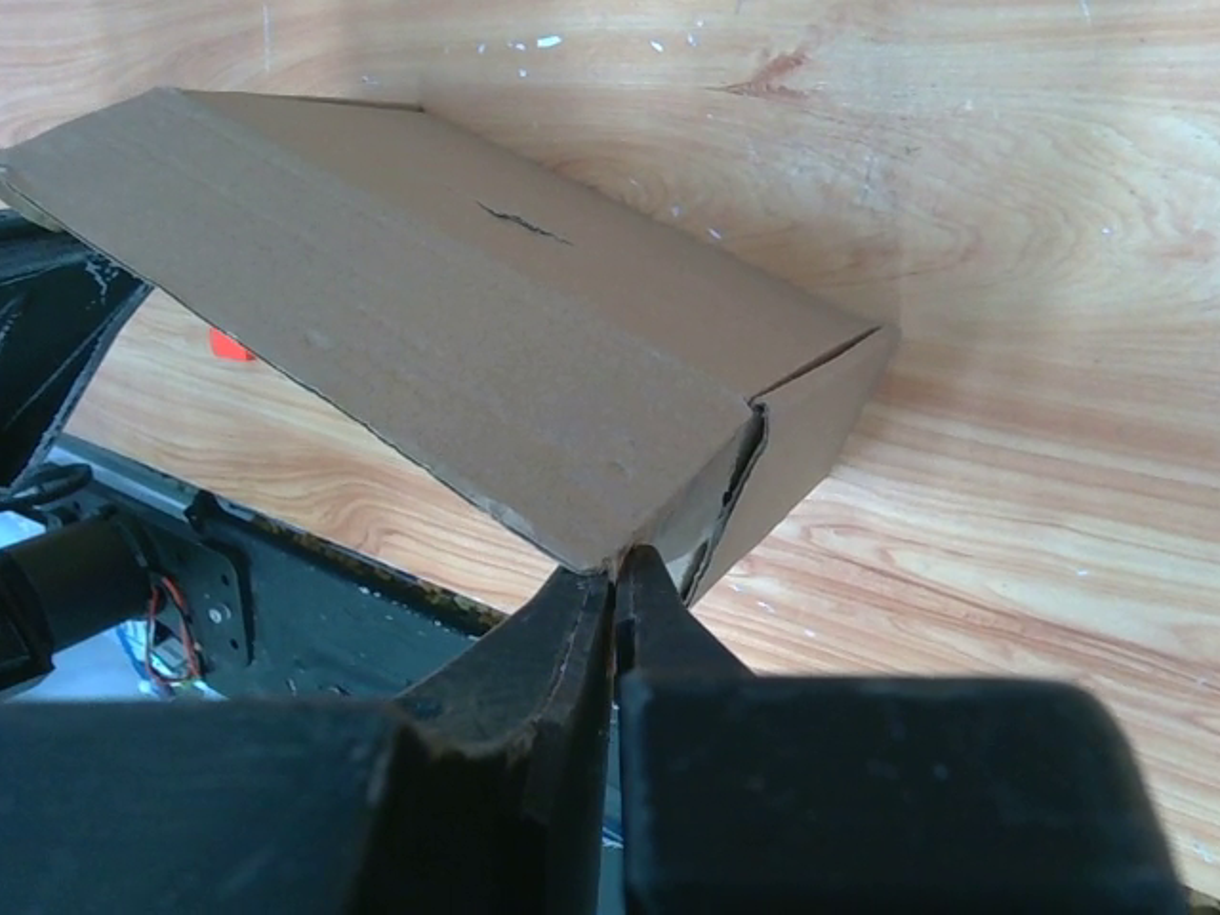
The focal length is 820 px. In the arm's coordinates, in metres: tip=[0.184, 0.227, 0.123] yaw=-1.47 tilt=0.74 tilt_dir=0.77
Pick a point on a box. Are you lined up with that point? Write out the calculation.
Box: at (610, 382)
Where the gripper would land if lowered straight down: (820, 409)
Error right in the image ~ -0.006 m
Error up in the image ~ 0.029 m
Image right, in the arm's axes = (cos(yaw), sin(yaw)) = (cos(-1.47), sin(-1.47)) = (0.101, -0.995)
Image up, in the arm's axes = (-sin(yaw), cos(yaw)) = (0.995, 0.101)
Move = error right * image right + error up * image up = -0.006 * (0.101, -0.995) + 0.029 * (0.995, 0.101) = (0.028, 0.009) m
Goal = tip + move = (0.184, 0.227) + (0.028, 0.009) = (0.212, 0.236) m
Distance to move = sqrt(0.028**2 + 0.009**2) = 0.029 m
Lined up (within 0.02 m)? 0.029 >= 0.02, so no
